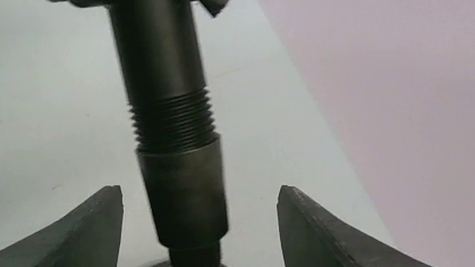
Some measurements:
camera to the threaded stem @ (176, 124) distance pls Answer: approximately 10.0 centimetres
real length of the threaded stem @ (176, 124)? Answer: approximately 1.9 centimetres
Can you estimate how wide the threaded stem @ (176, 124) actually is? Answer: approximately 1.2 centimetres
